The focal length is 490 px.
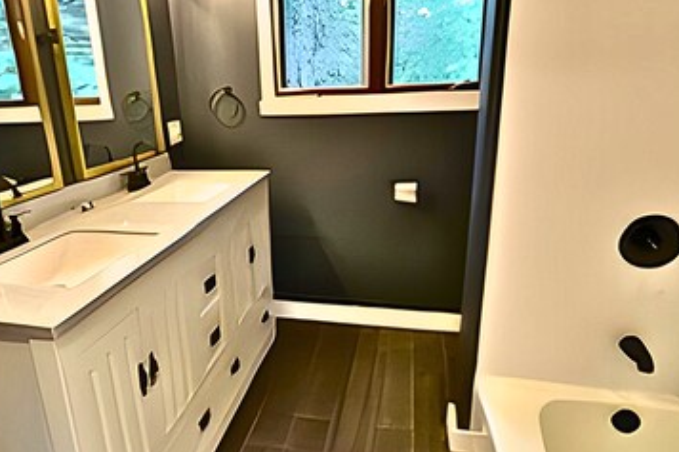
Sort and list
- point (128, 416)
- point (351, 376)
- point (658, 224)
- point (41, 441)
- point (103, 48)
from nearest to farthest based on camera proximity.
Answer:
point (41, 441)
point (128, 416)
point (658, 224)
point (103, 48)
point (351, 376)

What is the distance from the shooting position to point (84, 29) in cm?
190

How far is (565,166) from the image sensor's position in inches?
61.5

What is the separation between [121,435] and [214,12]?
83.8 inches

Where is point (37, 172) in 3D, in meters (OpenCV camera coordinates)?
(-1.08, -0.19, 1.64)

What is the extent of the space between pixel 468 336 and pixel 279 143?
1397 millimetres

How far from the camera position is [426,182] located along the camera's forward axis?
2616 millimetres

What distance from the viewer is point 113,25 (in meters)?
2.09

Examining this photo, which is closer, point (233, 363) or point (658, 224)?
point (658, 224)

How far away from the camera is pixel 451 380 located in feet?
7.84

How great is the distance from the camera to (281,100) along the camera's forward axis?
8.47ft

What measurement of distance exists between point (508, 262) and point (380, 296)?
4.11 feet

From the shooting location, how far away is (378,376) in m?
2.40

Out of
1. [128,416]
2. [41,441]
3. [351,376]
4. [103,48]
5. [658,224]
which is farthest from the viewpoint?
[351,376]

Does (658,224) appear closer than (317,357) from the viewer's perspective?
Yes

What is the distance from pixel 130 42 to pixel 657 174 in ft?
6.94

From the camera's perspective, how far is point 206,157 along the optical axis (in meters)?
2.75

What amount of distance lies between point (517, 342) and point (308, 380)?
103 centimetres

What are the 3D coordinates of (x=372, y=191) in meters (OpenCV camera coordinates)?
(0.16, -0.18, 2.68)

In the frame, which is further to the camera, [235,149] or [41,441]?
[235,149]

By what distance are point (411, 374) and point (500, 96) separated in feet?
4.63

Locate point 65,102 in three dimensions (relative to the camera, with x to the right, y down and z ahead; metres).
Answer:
(-1.05, -0.47, 1.76)

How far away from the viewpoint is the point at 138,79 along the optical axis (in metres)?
2.28
